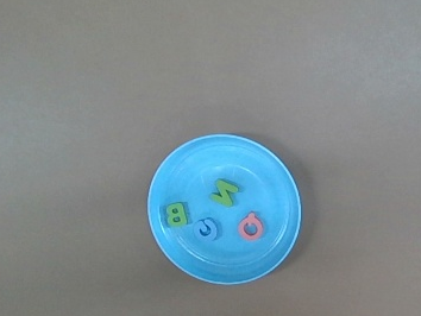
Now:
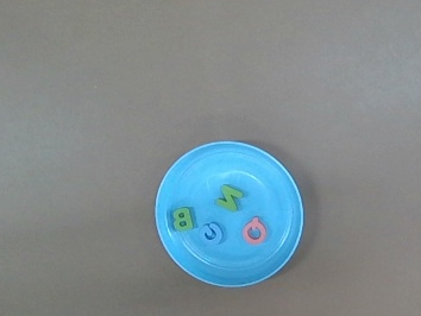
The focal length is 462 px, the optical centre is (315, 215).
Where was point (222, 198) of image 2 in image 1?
[217, 193]
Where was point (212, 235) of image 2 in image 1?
[207, 231]
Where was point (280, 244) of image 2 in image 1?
[277, 240]
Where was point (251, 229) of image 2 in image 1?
[247, 225]
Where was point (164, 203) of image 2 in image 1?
[157, 199]
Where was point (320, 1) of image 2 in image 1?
out of view
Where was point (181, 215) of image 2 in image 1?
[175, 211]
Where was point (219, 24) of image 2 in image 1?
[211, 10]
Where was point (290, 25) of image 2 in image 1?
[286, 12]
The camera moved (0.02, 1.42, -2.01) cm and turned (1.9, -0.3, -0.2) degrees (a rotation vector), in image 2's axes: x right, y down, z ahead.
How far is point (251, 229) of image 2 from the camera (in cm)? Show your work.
Match in image 1: (247, 225)
Lens distortion: small
Corrected for the turn = (247, 225) rotated by (-1.9, 0.3, 0.2) degrees = (249, 240)
Shift in y = 240 - 229 = 11 px
Pixels from centre = 240 - 215 = 25 px
Depth = (focal length * move down - pixels from centre * move ahead) / shift = (462 * 1.42 - 25 * (-2.01)) / 11 = (656.04 - (-50.25)) / 11 = 706.29 / 11 = 64.2 cm
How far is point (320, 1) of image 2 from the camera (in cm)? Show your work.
Match in image 1: out of view, so can't triangulate
Estimated depth ~ 58.1 cm
